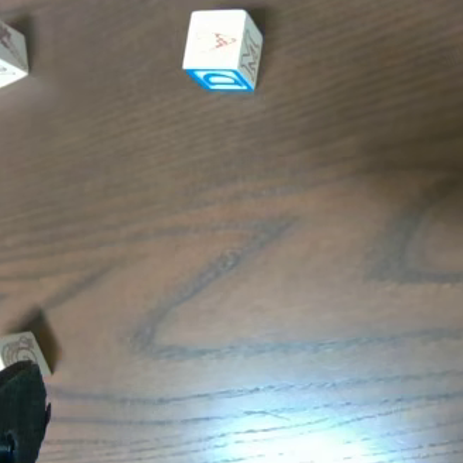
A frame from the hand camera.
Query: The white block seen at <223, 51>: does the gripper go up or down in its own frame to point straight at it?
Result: In the tool frame, pointing straight at the white block seen at <223, 51> requires the gripper to move up.
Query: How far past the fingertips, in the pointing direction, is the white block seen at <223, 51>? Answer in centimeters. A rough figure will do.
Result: 17 cm from the fingertips.
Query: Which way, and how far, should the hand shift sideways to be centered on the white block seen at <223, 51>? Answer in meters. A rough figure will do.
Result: For the white block seen at <223, 51>: 0.02 m left.
